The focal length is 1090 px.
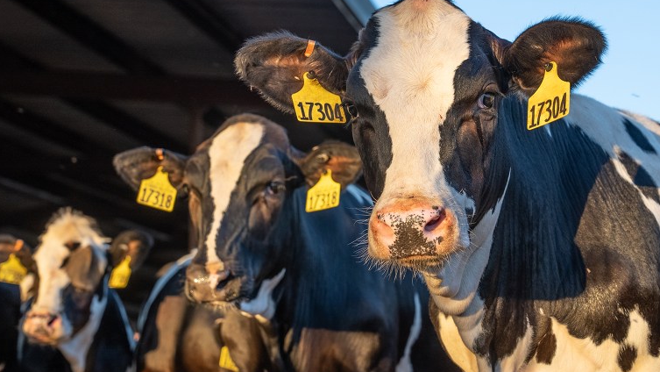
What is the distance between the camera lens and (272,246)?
651cm

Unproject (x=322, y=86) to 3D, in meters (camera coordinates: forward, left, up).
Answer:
(4.68, 0.03, 0.43)

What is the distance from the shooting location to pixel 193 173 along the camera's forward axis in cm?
674

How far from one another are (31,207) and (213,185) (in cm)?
1351

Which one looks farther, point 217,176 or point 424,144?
point 217,176

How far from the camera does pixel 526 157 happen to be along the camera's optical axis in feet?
14.3

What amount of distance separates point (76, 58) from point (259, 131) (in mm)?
5282

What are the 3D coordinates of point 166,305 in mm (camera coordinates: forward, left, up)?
(8039, 1194, -876)

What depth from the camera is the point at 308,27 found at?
9.53 meters

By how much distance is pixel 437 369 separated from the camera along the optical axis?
704 centimetres

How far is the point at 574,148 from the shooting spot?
449 cm

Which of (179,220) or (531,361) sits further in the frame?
(179,220)

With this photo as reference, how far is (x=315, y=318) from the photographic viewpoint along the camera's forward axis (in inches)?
259

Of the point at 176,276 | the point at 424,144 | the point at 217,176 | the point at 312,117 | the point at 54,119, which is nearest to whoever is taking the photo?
the point at 424,144

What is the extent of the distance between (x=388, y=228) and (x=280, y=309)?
10.4 ft

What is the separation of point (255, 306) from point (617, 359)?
9.29 feet

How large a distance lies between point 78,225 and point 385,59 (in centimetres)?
520

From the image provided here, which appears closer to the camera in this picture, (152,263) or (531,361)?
(531,361)

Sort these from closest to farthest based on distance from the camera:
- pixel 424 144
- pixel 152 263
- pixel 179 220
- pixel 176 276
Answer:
pixel 424 144, pixel 176 276, pixel 179 220, pixel 152 263

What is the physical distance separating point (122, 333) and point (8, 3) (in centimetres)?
348

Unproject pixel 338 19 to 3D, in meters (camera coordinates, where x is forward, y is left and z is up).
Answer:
(9.19, -0.07, 1.40)

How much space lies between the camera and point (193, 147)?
11495mm

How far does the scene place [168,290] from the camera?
8.29 m
